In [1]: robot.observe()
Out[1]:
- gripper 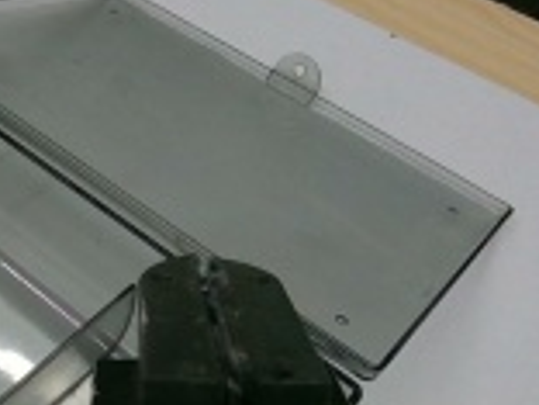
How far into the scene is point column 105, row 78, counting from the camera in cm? approx. 28.1 cm
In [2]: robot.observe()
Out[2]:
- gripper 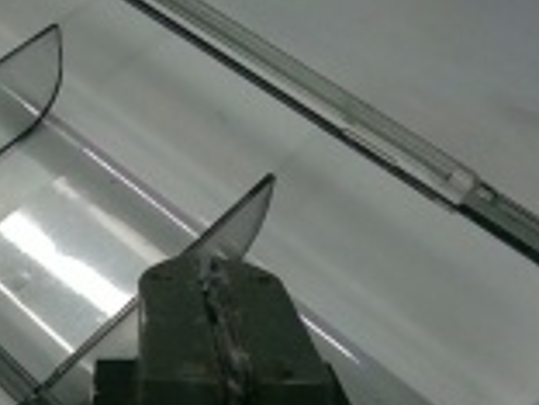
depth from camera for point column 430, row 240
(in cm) approx. 17.2 cm
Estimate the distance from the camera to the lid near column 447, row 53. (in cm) approx. 20.8 cm
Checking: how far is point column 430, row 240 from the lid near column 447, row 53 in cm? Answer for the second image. approx. 5.9 cm
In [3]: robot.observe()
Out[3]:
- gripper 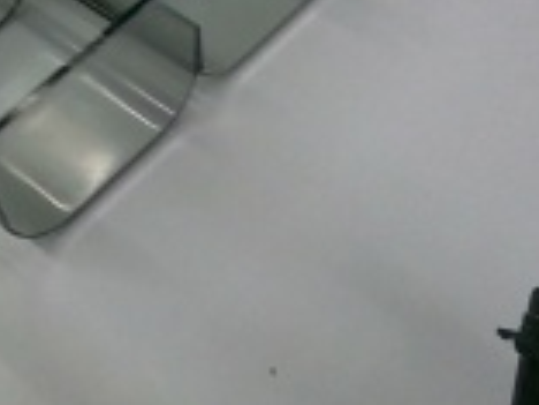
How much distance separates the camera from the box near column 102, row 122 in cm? approx. 18.7 cm
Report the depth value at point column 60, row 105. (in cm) approx. 14.4 cm
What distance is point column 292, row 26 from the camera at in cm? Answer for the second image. approx. 20.6 cm
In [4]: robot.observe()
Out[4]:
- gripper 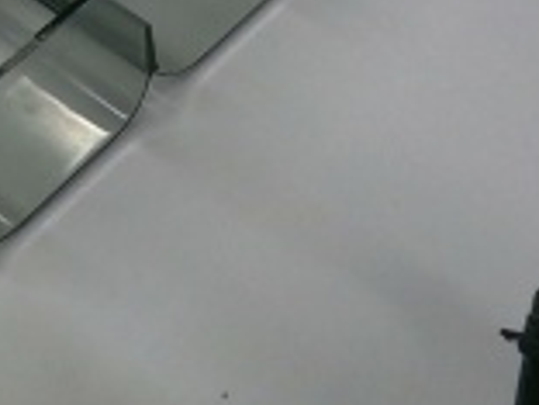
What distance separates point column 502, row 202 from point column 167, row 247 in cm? approx. 7.2 cm
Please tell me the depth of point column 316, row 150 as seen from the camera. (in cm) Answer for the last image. approx. 17.6 cm
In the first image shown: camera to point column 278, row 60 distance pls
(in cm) approx. 31.0 cm
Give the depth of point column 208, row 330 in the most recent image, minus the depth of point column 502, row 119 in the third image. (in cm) -4.2 cm
